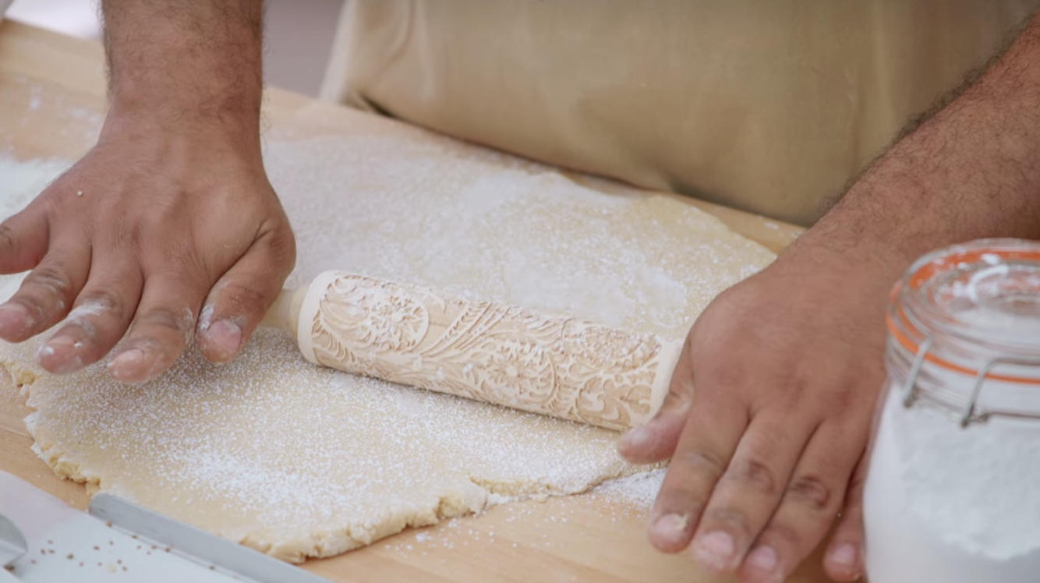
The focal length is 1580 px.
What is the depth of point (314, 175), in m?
1.08
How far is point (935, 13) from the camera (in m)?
1.00
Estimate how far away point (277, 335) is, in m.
0.89
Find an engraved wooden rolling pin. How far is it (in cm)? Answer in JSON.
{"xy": [479, 349], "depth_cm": 81.7}
